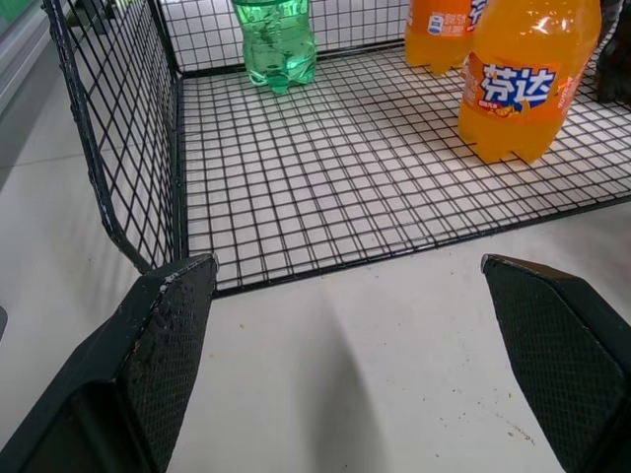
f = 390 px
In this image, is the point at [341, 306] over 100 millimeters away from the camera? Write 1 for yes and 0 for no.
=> 1
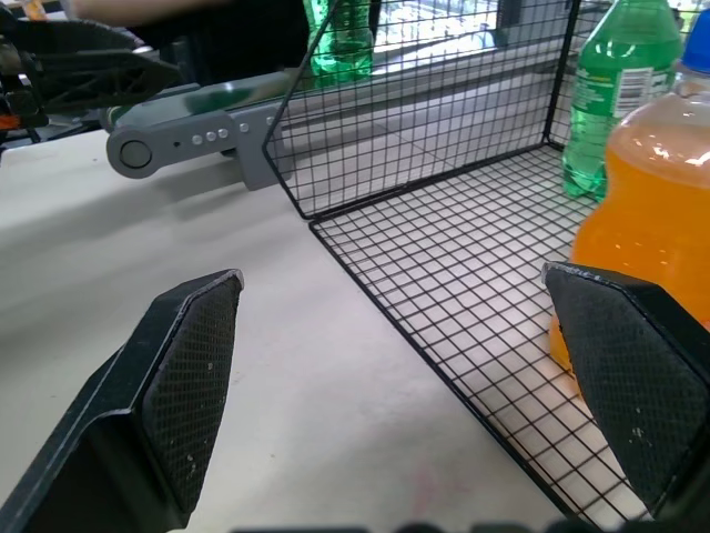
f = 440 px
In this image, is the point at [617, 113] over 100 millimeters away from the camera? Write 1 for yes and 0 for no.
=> 1
